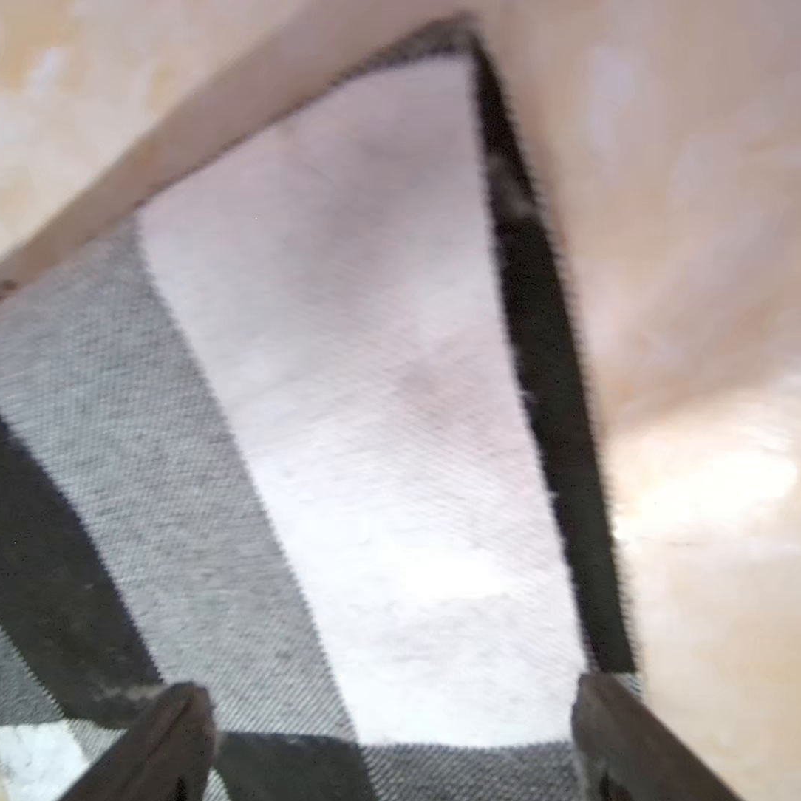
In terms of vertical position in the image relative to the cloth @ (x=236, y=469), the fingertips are further down.
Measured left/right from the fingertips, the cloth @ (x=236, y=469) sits 4.0 centimeters to the left.
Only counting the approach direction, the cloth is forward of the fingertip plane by 5.8 centimeters.
